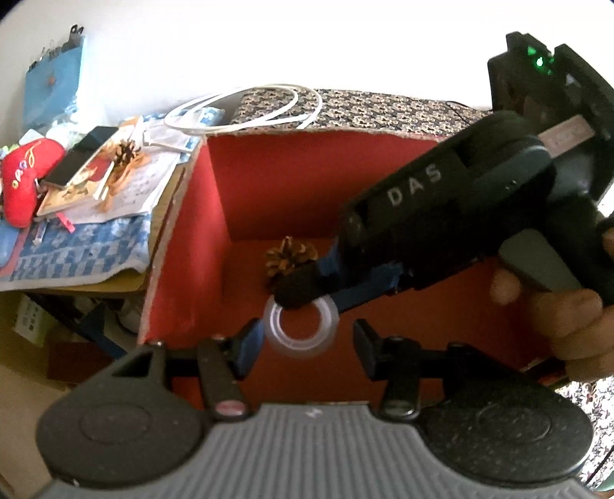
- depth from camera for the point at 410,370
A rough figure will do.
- 8cm
